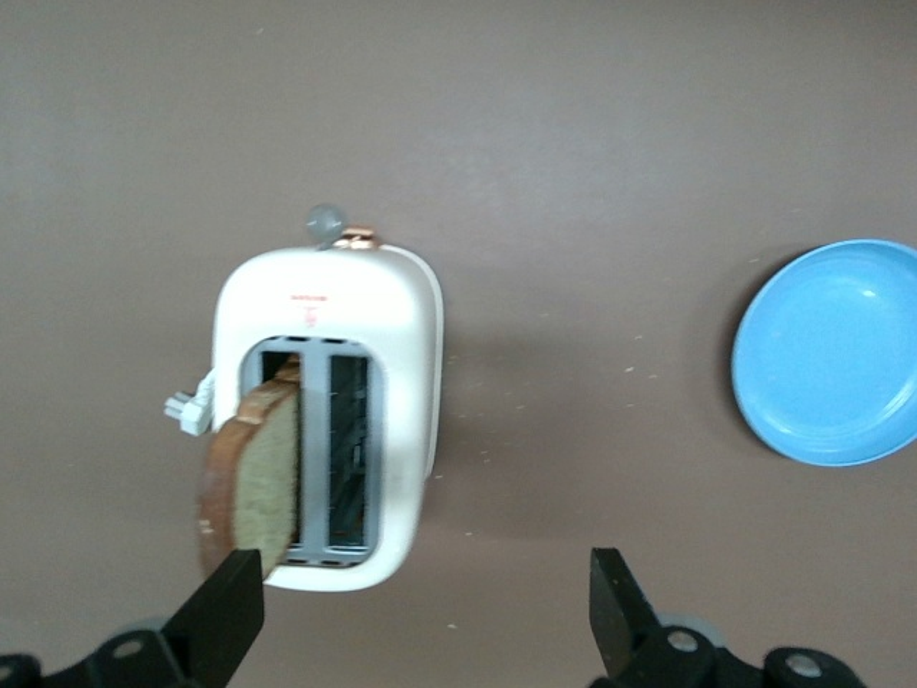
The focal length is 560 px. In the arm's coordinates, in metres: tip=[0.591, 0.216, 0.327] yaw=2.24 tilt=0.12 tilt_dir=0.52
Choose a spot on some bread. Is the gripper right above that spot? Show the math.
Bread: pixel (247, 500)
Spot straight below the gripper: (457, 341)
Gap right in the picture ~ -0.104 m
Gap up in the picture ~ -0.039 m
Picture right, in the arm's axes = (cos(yaw), sin(yaw)) = (cos(2.24), sin(2.24)) = (-0.620, 0.784)
Picture up, in the arm's axes = (-sin(yaw), cos(yaw)) = (-0.784, -0.620)
Move = gap right * picture right + gap up * picture up = -0.104 * (-0.620, 0.784) + (-0.039) * (-0.784, -0.620) = (0.095, -0.057) m
Target = tip + move = (0.591, 0.216) + (0.095, -0.057) = (0.686, 0.159) m
Distance to move = sqrt(0.095**2 + (-0.057)**2) = 0.111 m
Lined up (within 0.02 m)? 0.111 >= 0.02, so no
